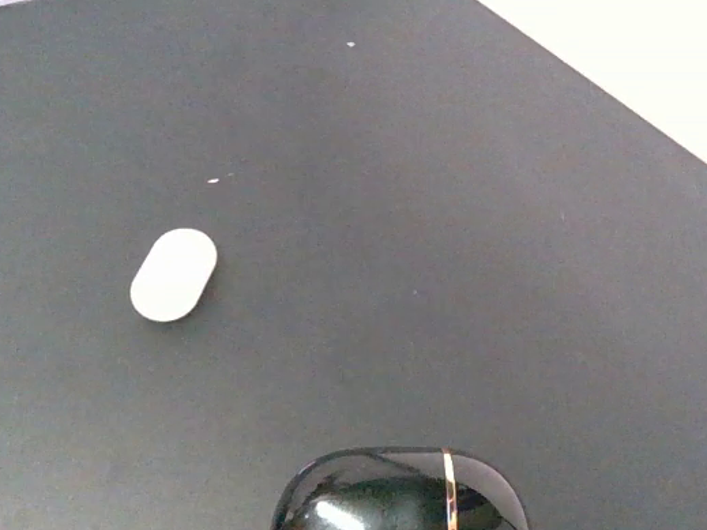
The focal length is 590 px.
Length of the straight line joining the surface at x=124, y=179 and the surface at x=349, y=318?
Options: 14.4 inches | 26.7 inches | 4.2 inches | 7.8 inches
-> 7.8 inches
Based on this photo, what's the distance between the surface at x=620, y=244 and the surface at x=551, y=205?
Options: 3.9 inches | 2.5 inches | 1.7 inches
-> 2.5 inches
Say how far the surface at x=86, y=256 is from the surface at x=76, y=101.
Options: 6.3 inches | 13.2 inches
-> 6.3 inches
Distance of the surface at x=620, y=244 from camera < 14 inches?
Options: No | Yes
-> No
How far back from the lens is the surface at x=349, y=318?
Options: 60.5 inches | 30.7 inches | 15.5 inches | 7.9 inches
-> 15.5 inches
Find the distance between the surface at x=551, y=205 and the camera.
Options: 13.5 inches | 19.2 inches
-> 19.2 inches
